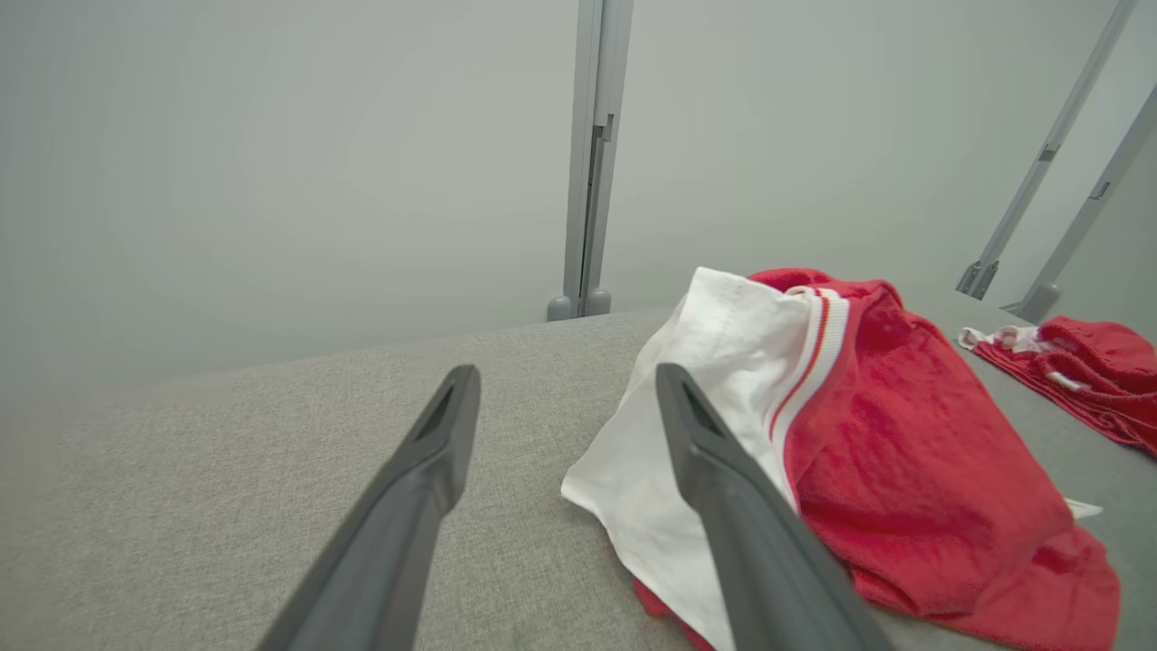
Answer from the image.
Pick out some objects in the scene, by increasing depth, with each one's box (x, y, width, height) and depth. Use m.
- red cloth: [634, 579, 80, 72]; 0.188 m
- red cloth: [752, 269, 368, 382]; 0.189 m
- red and white garment: [562, 269, 557, 382]; 0.205 m

